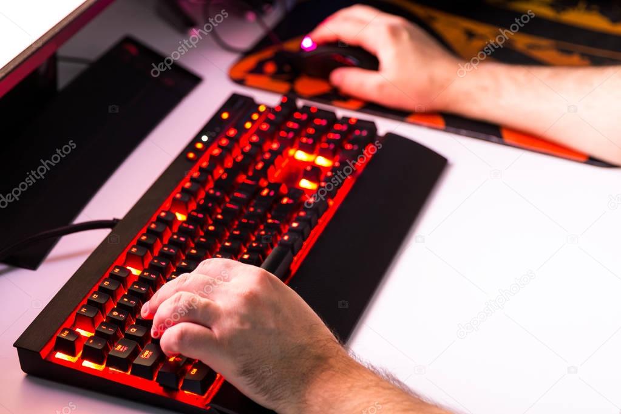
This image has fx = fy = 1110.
Input: The gaming mouse at pixel (331, 58) — depth?
Output: About 4.6 feet from the camera.
